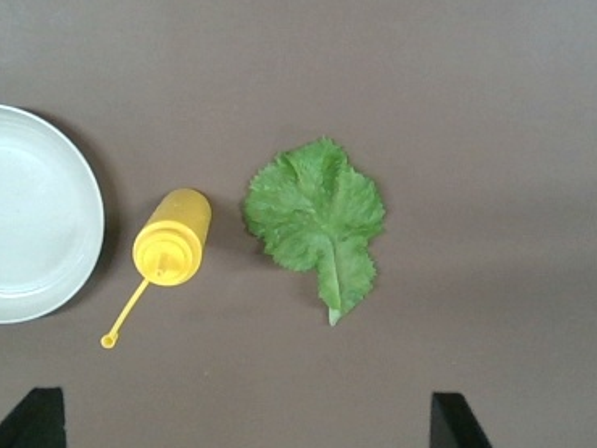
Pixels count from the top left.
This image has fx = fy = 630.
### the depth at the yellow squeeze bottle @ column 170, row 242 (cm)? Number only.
42.8

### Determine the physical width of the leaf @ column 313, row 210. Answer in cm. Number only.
13.9

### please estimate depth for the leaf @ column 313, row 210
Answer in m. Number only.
0.545

